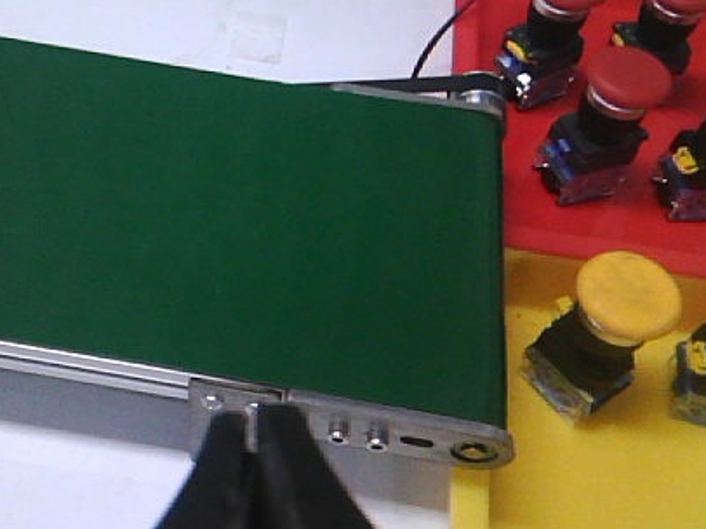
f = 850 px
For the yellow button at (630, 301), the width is 3.6 centimeters.
